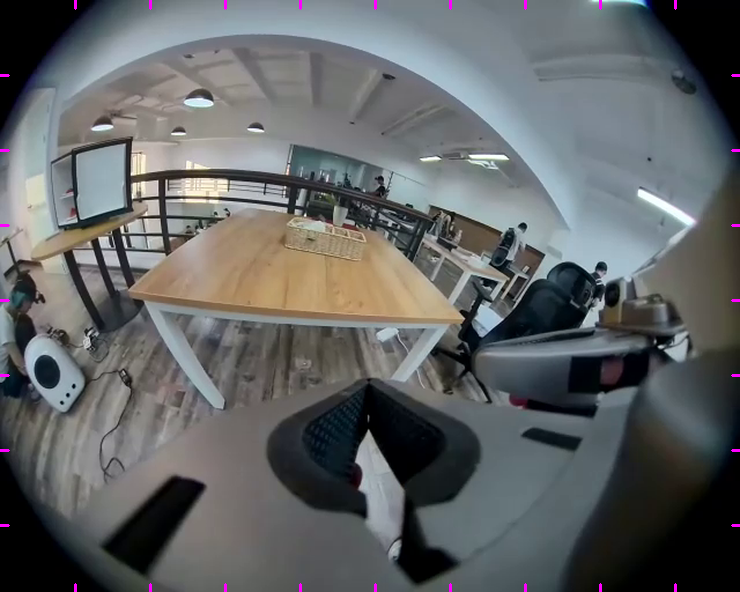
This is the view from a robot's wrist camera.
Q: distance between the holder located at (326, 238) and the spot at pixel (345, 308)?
0.33 metres.
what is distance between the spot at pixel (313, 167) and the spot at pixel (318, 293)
6.56 metres.
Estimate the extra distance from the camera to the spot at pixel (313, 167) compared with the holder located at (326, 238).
4.39 metres.
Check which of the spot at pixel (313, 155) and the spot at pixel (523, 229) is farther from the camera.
The spot at pixel (313, 155).
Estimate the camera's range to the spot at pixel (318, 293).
0.44 metres.
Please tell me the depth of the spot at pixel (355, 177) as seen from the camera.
5.43 metres.
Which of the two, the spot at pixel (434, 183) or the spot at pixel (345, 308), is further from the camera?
The spot at pixel (434, 183).
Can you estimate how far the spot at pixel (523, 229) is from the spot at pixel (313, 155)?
6.32 metres.
